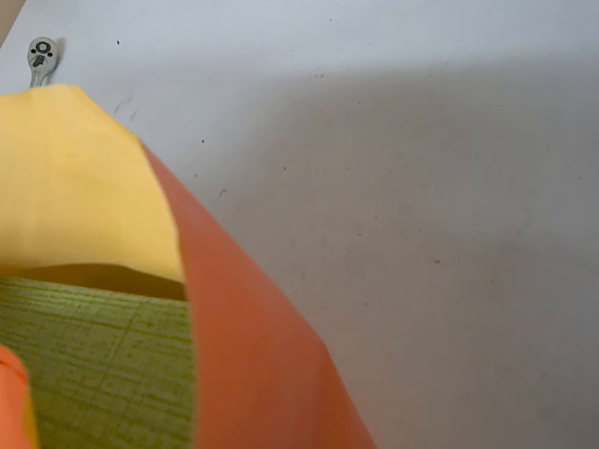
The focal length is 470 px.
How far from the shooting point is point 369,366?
217 mm

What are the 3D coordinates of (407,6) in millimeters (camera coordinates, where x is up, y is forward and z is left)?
(115, 295, -57)

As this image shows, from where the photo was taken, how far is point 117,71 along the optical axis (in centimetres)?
40.2

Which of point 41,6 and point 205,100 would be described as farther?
point 41,6

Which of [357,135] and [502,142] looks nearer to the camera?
[502,142]

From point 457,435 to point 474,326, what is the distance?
0.041m

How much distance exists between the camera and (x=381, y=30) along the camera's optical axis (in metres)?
0.296

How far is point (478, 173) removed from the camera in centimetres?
23.7

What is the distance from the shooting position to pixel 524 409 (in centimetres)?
19.1

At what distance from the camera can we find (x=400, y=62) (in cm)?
28.1

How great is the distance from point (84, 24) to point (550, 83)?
0.425 m

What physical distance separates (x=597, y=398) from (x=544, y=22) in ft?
0.528

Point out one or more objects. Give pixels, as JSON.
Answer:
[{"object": "gift box", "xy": [117, 378]}]

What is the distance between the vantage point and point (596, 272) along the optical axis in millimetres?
203

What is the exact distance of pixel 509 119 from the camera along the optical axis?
243mm

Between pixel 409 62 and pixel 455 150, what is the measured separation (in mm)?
61

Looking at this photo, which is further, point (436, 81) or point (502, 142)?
point (436, 81)

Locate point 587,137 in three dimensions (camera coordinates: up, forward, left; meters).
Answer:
(0.032, 0.226, -0.112)
